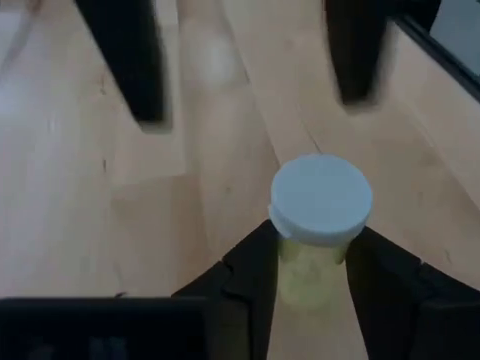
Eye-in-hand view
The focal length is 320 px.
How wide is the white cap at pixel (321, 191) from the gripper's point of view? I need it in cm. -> 2.7 centimetres
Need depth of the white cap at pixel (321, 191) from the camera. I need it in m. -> 0.088 metres
